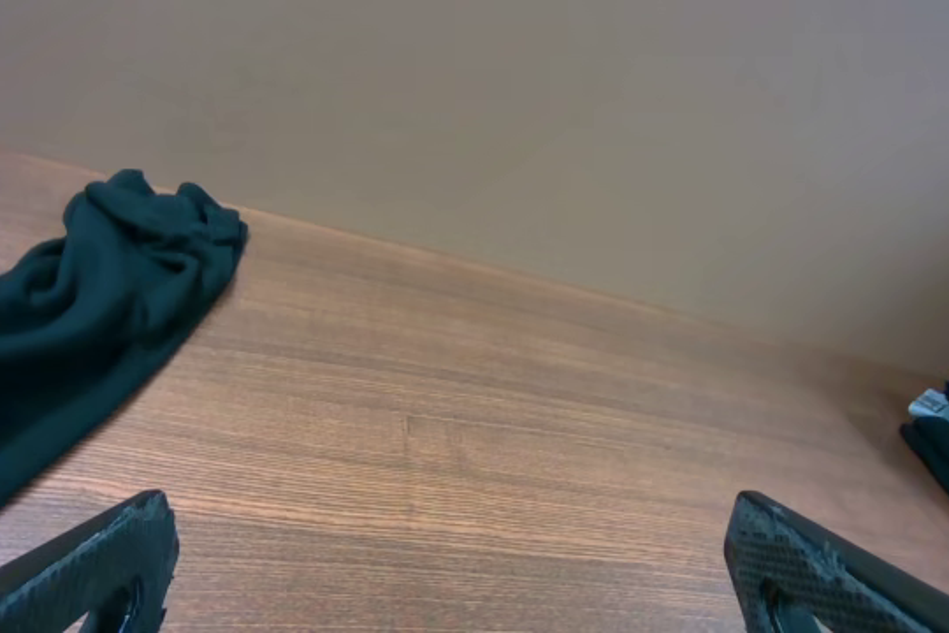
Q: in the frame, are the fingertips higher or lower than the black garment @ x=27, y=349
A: Lower
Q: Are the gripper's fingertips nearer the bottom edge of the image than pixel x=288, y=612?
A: No
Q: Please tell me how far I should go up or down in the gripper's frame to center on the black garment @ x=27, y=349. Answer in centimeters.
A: Down: 6.2 cm
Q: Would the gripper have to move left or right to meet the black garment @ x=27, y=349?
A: Left
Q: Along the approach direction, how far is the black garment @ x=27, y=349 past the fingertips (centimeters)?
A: 16.8 cm
